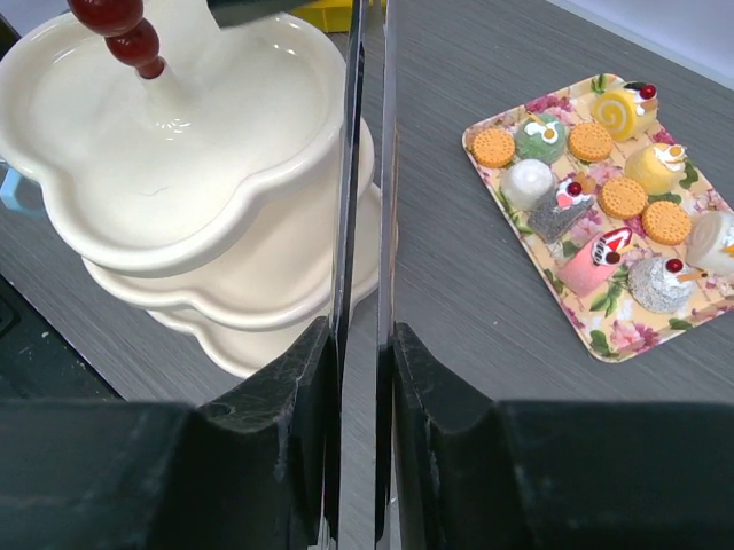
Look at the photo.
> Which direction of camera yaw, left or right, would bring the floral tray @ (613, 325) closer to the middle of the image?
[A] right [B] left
A
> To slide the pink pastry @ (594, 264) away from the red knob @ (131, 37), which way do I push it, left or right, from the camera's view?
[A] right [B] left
A
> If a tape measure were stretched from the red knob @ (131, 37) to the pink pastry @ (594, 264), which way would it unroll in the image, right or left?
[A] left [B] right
B
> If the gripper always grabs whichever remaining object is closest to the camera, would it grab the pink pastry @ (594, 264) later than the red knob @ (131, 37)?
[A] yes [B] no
A
